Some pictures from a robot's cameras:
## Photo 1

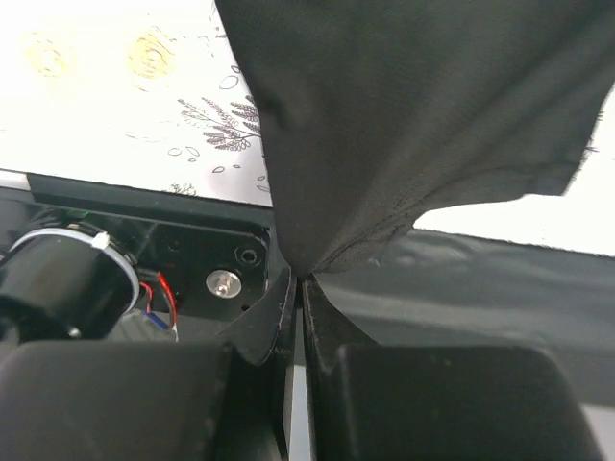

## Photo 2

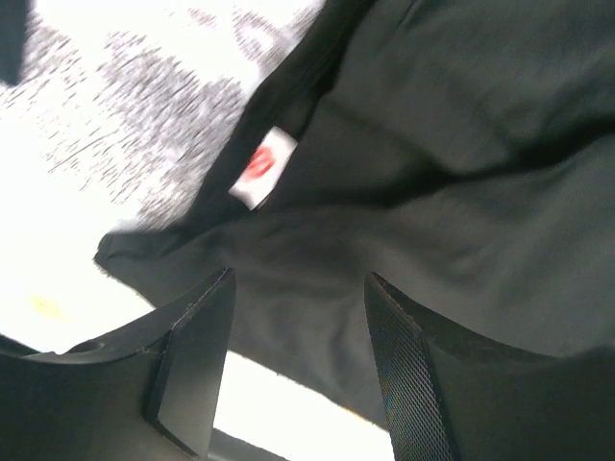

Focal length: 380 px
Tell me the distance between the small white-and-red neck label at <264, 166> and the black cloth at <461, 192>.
7.7 cm
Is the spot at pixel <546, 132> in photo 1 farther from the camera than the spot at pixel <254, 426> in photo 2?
Nope
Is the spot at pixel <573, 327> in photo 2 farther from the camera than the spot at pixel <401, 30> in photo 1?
Yep
